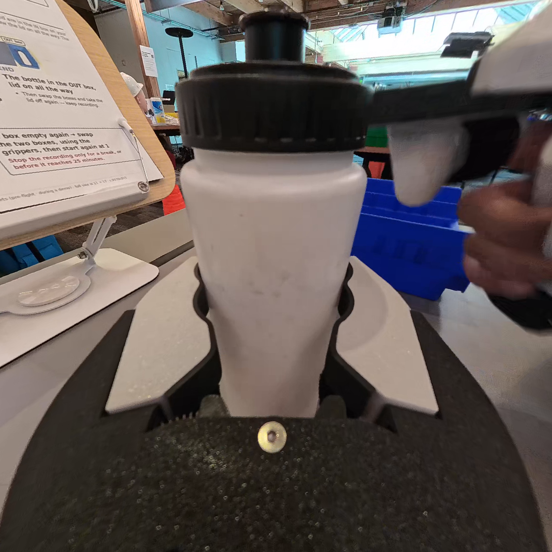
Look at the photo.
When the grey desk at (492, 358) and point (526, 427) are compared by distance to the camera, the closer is point (526, 427).
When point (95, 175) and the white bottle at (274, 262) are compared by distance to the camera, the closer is the white bottle at (274, 262).
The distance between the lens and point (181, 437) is 4.9 cm.
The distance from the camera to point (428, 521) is 3.9 cm.
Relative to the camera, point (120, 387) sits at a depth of 6.2 cm.
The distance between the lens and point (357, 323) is 8.2 cm.
